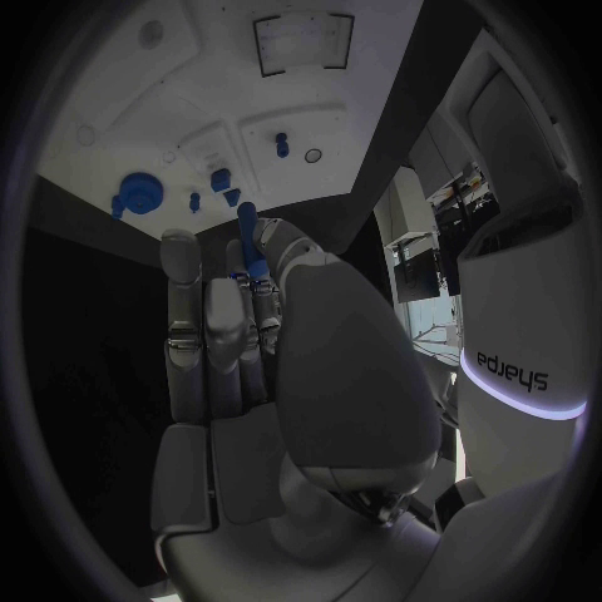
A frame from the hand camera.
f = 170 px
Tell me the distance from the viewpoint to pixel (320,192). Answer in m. 0.272 metres
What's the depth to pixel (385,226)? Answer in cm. 132.0 centimetres
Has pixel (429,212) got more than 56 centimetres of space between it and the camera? yep
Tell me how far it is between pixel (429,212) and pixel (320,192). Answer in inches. 60.6 inches
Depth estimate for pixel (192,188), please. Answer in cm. 18.6 centimetres
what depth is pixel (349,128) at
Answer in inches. 6.1 inches
